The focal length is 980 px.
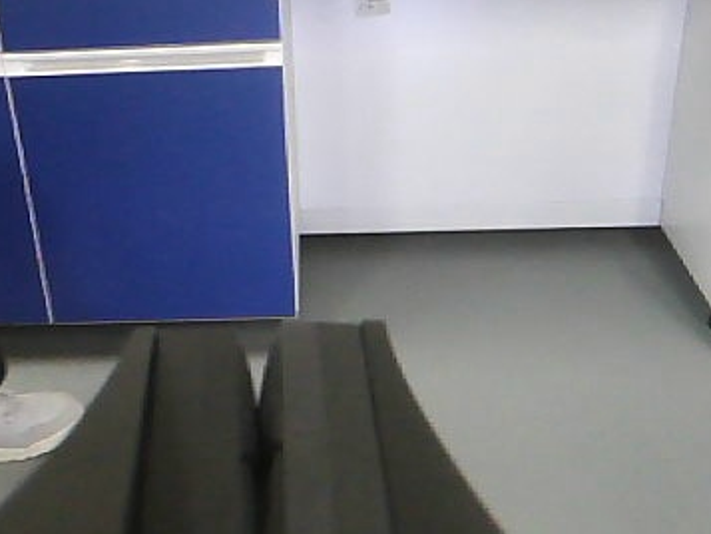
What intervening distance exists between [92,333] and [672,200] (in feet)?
3.410

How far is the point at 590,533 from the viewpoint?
1.319m

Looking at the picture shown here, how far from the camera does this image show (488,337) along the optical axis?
1.650 metres

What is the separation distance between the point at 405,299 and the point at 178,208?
0.475 meters

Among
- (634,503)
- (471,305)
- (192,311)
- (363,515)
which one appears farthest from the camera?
(471,305)

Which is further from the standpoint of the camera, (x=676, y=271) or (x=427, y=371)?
(x=676, y=271)

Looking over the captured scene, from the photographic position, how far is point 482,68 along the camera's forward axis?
172.7cm

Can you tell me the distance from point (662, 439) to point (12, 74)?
1.035 metres

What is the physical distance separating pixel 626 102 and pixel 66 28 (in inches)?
39.14

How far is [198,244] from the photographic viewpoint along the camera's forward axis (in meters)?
1.479

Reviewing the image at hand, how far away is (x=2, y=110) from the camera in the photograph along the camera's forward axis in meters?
1.346

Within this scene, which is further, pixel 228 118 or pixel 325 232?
pixel 325 232

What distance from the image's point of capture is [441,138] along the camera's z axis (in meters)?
1.798

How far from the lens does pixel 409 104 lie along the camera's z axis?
1758mm

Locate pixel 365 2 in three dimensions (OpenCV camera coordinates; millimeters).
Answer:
(20, -450, 1653)

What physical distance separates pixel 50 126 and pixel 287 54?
14.10 inches

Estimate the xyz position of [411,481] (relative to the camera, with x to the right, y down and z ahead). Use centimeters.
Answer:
(0.5, 1.8, 9.0)

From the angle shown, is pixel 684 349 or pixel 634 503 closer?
pixel 634 503

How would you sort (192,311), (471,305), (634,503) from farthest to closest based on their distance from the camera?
(471,305), (192,311), (634,503)

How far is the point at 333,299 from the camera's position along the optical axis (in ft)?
5.687

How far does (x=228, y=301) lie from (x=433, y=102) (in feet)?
1.745

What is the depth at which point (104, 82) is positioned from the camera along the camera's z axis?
1.332 meters

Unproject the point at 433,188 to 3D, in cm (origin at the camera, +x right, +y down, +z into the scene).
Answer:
(14.5, -14.7, 185.3)
